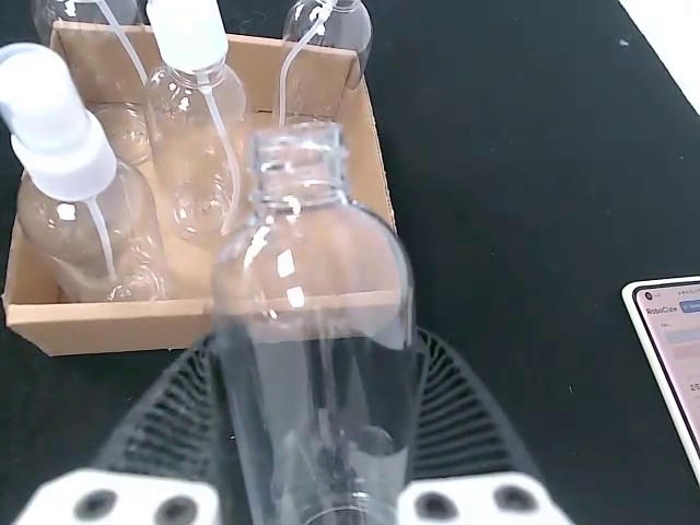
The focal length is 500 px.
Depth reading at pixel (83, 273)?
A: 84 centimetres B: 39 centimetres C: 18 centimetres D: 9 centimetres
C
Does pixel (669, 30) or pixel (619, 380) sit farther from the camera?
A: pixel (619, 380) B: pixel (669, 30)
B
Find the depth of pixel (571, 452).
A: 16 centimetres B: 42 centimetres C: 26 centimetres
C
If I'm looking through this camera, how far away is pixel (564, 366)?
A: 60 centimetres B: 28 centimetres
B
